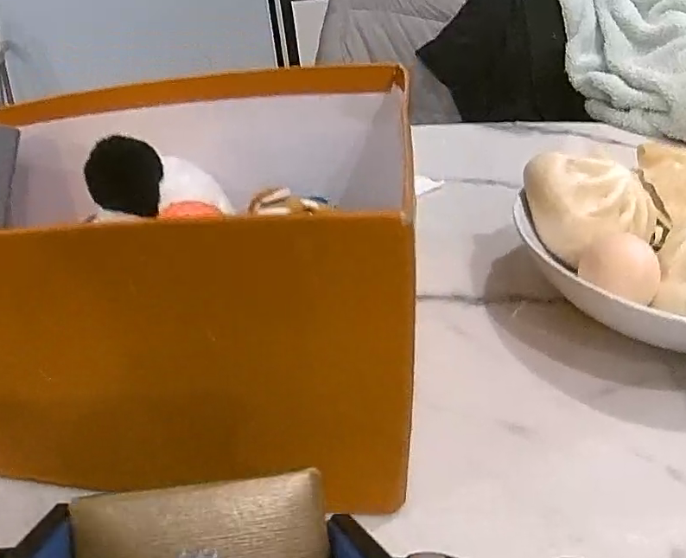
Query: Would the black-and-white plush located at [131, 176] be more than 5.4 inches from the camera in this shot?
A: No
B: Yes
Result: B
Query: Which is at less depth: the pale towel located at [658, 38] or the spot at [606, 370]?
A: the spot at [606, 370]
B: the pale towel located at [658, 38]
Result: A
Query: I'd like the distance from the camera to the marble table located at [563, 445].
A: 17.7 inches
B: 31.7 inches
C: 56.9 inches
D: 9.9 inches
Result: D
Query: From the marble table located at [563, 445], how far is the black-and-white plush located at [131, 176]?
A: 8.7 inches
B: 4.5 inches
Result: A
Query: Can you tell how far the spot at [89, 100] is from the camera?
A: 14.3 inches
B: 31.2 inches
Result: A
Query: How far into the scene is the spot at [168, 482], counting from the camera?
A: 6.2 inches
B: 12.4 inches
C: 17.5 inches
D: 8.7 inches
Result: D
Query: Which sits further from the lens, the spot at [310, 360] or the spot at [70, 124]?
A: the spot at [310, 360]
B: the spot at [70, 124]
Result: B
Query: Of the spot at [640, 159] and the spot at [588, 41], which is a longer way from the camera?
A: the spot at [588, 41]
B: the spot at [640, 159]
Result: A
